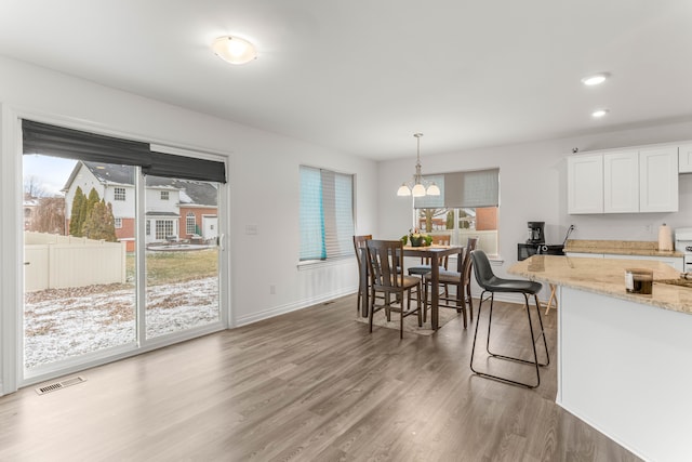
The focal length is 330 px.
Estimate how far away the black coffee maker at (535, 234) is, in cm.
489.5
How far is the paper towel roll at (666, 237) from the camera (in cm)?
413.7
